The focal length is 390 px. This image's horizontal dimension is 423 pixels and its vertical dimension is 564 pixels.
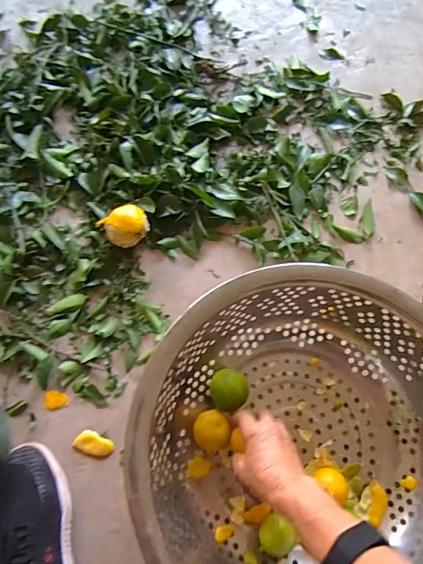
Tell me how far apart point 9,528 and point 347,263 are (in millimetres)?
595

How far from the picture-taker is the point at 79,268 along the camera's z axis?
0.624 metres

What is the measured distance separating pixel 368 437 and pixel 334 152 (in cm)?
49.3

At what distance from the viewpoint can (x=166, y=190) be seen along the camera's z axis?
0.662 m

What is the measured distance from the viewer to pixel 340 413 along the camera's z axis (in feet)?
1.854

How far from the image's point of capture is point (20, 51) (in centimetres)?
79.0

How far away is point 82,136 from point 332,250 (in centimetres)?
49.5

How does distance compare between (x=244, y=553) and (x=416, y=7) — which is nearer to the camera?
(x=244, y=553)

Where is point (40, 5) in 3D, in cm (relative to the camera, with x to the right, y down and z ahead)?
(-36.9, -59.8, 84.5)

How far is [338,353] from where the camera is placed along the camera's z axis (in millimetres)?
590

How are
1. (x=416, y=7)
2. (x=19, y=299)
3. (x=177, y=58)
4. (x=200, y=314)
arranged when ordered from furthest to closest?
(x=416, y=7), (x=177, y=58), (x=19, y=299), (x=200, y=314)

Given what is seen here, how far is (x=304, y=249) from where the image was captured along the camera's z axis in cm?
65.5

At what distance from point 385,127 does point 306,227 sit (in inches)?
11.01

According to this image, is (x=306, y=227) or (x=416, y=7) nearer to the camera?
(x=306, y=227)

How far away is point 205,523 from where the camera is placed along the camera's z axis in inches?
19.52

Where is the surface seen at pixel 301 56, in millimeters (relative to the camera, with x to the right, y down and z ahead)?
(188, -473, 817)

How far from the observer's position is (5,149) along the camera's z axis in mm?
688

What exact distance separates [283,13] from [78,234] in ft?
2.188

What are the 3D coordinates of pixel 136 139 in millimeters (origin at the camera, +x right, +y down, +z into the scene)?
(-135, -256, 702)

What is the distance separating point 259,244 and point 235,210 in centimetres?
7.4

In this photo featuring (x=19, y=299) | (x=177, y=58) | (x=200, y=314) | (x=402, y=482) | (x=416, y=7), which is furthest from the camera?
(x=416, y=7)

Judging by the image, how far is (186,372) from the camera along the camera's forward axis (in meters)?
0.534
